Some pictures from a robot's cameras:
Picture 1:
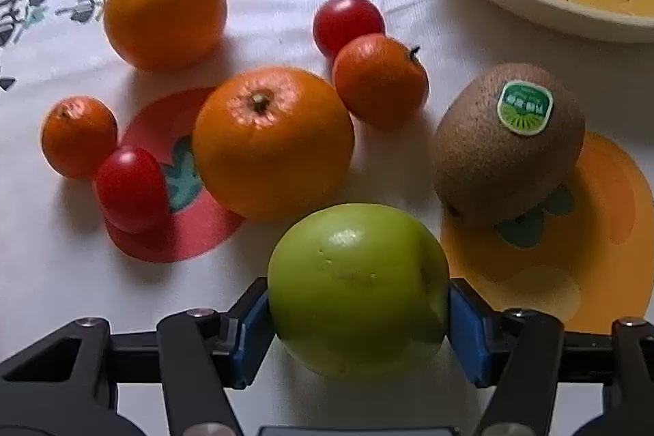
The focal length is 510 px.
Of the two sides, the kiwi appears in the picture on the right.
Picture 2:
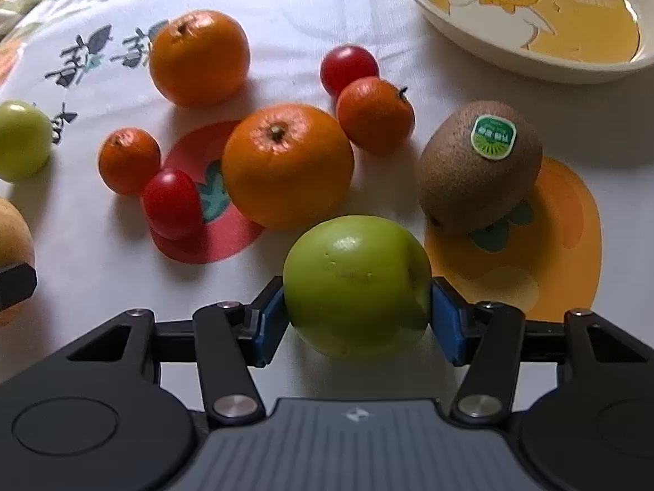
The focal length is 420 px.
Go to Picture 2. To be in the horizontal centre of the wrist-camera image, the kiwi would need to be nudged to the left.
